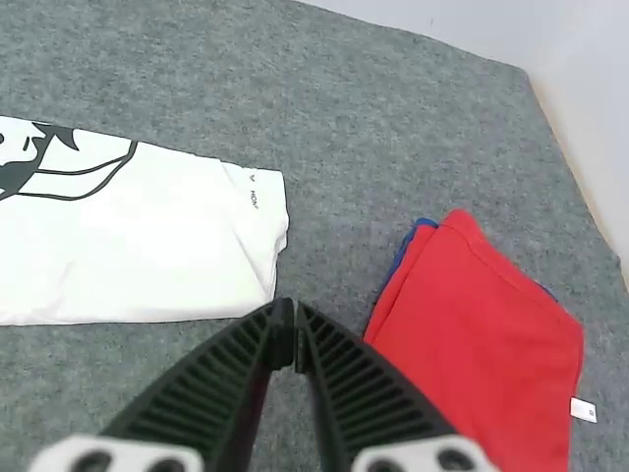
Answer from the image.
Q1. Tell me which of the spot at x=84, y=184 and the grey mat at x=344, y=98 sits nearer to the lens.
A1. The spot at x=84, y=184

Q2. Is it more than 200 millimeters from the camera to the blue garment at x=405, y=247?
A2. Yes

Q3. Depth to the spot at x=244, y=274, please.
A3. 312 millimeters

